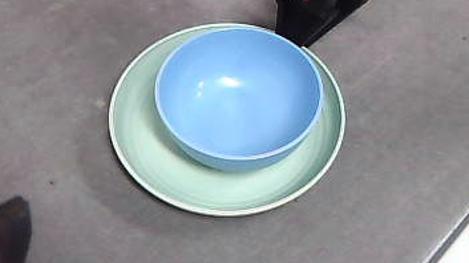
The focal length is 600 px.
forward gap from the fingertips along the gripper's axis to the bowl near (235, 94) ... 39.8 centimeters
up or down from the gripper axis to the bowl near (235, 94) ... down
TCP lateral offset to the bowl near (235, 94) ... 1.9 centimeters left
